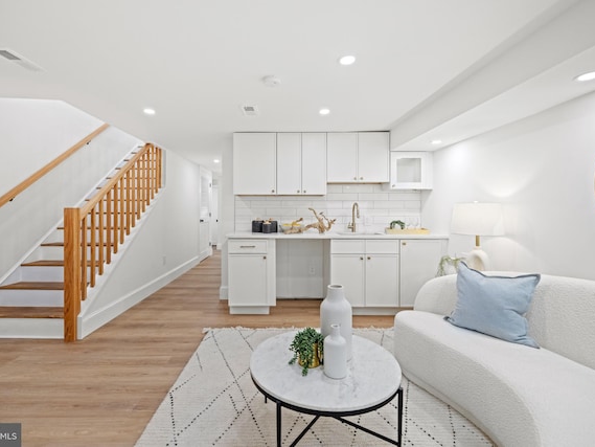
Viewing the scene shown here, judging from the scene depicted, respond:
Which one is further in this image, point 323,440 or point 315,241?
point 315,241

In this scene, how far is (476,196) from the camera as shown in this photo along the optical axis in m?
3.13

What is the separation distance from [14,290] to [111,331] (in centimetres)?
116

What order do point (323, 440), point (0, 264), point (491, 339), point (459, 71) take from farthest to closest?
1. point (0, 264)
2. point (459, 71)
3. point (491, 339)
4. point (323, 440)

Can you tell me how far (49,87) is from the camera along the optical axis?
233 centimetres

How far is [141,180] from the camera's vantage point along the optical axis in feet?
13.7

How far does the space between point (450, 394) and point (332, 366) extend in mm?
954

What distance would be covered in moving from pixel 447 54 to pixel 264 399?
2.61 metres

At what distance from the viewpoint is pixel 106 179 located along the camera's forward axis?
461 cm

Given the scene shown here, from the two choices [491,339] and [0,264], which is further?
[0,264]

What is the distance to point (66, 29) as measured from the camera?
1.62m

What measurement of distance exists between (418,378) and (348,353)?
88 centimetres

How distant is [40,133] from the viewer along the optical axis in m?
3.46

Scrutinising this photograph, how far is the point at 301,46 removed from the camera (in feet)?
6.07

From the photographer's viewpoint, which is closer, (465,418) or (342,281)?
(465,418)

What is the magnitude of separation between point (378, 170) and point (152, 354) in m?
3.29

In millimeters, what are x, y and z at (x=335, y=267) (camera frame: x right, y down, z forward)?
(451, 539, 3540)

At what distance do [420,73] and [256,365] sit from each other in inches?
92.4

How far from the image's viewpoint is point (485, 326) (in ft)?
6.24

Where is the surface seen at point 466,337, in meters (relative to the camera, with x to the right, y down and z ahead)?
(1.06, 0.72, 1.87)

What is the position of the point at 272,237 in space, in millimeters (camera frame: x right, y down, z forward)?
(-319, 167, 3504)

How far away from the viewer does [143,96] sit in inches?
102

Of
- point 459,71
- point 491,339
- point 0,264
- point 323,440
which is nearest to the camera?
point 323,440
